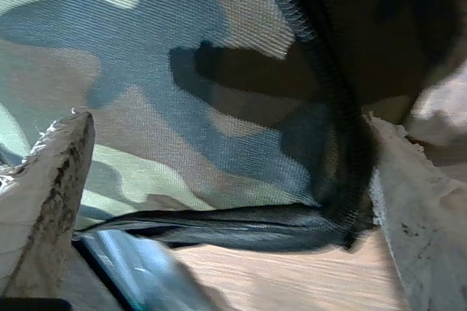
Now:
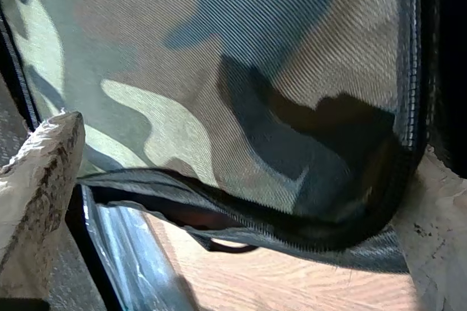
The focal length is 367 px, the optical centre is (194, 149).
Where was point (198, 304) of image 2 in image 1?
[200, 284]
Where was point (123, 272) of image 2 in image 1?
[127, 269]
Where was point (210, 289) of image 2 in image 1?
[208, 269]
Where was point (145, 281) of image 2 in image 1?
[149, 274]
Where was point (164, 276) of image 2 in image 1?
[164, 264]
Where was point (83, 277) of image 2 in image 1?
[90, 281]
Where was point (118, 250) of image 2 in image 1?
[117, 250]
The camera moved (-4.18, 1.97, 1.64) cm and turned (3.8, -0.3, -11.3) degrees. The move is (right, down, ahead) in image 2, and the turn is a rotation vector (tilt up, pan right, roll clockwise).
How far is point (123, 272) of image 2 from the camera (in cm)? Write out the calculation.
Match in image 1: (127, 269)
Lens distortion: small
With the camera's turn undone = (127, 269) rotated by (-3.8, 0.3, 11.3) degrees = (102, 280)
Parallax in x = 102 − 123 = -21 px
Pixels from centre = 102 − 194 = -92 px
Depth = (focal length × move right − pixels from centre × move ahead) ÷ parallax = (367 × (-4.18) − (-92) × 1.64) ÷ (-21) = (-1534.06 − (-150.88)) ÷ (-21) = -1383.18 ÷ (-21) = 65.9 cm
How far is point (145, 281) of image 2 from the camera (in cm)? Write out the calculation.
Match in image 1: (149, 274)
Lens distortion: small
With the camera's turn undone = (149, 274) rotated by (-3.8, 0.3, 11.3) degrees = (123, 290)
Parallax in x = 123 − 145 = -22 px
Pixels from centre = 123 − 194 = -71 px
Depth = (focal length × move right − pixels from centre × move ahead) ÷ parallax = (367 × (-4.18) − (-71) × 1.64) ÷ (-22) = (-1534.06 − (-116.44)) ÷ (-22) = -1417.62 ÷ (-22) = 64.4 cm
